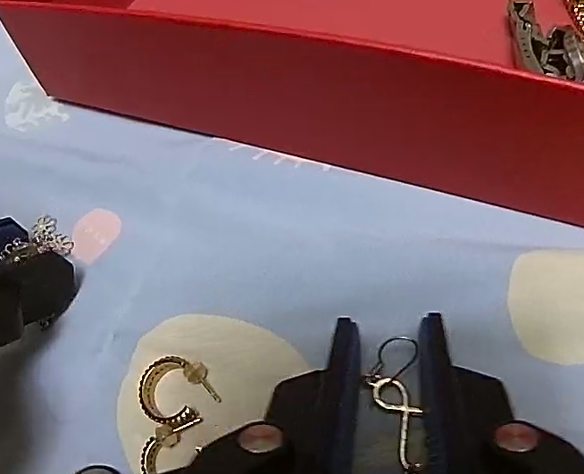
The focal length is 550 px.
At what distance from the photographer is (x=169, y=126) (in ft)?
0.590

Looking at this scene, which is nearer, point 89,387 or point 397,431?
point 397,431

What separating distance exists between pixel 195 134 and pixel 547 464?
0.142 meters

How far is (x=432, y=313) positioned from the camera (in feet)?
0.405

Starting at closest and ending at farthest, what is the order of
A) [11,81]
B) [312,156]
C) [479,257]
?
[479,257], [312,156], [11,81]

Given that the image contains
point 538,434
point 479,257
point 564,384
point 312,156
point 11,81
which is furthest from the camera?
point 11,81

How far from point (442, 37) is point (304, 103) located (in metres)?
0.073

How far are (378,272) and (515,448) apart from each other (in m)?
0.069

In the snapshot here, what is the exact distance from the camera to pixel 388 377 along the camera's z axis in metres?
0.123

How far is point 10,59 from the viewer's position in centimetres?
23.1

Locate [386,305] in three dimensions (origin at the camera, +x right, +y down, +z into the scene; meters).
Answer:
(0.023, 0.017, 0.132)

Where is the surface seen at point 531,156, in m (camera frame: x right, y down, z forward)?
(0.055, -0.018, 0.117)

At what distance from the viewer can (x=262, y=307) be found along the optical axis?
0.458 ft

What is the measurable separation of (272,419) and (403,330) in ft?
0.153

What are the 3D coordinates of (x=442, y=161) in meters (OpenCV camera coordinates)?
(0.038, -0.019, 0.133)

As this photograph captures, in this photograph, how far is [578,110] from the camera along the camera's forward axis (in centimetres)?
9.9

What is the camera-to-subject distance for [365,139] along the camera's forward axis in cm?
14.0

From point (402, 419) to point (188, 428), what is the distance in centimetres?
5.1

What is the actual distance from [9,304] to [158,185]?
6.1 centimetres

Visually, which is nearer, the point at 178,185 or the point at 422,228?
the point at 422,228

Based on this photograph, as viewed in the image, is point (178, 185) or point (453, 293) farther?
point (178, 185)

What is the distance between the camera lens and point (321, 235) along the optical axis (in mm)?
146

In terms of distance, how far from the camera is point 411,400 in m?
0.120
